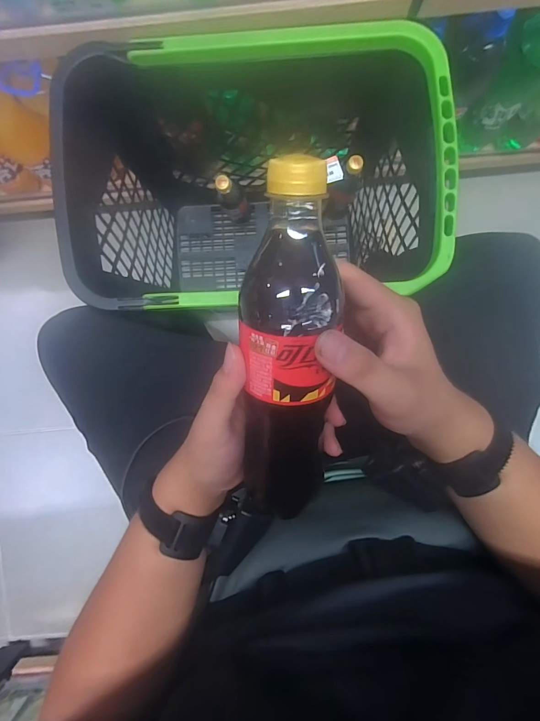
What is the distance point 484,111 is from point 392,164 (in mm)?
269

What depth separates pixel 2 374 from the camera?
108.3 centimetres

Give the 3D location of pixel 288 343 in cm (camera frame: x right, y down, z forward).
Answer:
(1.0, -0.9, 19.4)

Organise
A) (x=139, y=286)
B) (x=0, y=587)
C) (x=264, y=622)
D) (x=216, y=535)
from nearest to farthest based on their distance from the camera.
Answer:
(x=264, y=622), (x=216, y=535), (x=139, y=286), (x=0, y=587)

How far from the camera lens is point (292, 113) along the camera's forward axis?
2.253 feet

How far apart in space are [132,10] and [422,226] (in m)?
0.511

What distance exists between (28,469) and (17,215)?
733 mm

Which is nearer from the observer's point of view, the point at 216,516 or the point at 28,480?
the point at 216,516

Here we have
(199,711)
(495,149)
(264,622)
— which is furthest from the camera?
(495,149)

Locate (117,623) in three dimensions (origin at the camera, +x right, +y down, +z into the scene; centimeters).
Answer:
(-11.5, 19.9, 27.5)

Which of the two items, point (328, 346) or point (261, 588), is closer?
point (328, 346)

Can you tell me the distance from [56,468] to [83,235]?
84.3 cm

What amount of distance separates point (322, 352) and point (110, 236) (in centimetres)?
58.3

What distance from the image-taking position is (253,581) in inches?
12.37

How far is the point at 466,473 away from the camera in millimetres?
258

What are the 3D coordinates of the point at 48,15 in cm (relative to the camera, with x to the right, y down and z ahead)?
(-30.6, -47.6, 50.1)

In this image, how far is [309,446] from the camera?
25.6 cm

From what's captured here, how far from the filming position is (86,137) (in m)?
0.566

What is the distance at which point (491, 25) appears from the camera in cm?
57.7

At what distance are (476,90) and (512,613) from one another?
808 millimetres

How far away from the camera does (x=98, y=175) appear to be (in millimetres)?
604

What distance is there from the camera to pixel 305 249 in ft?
0.625
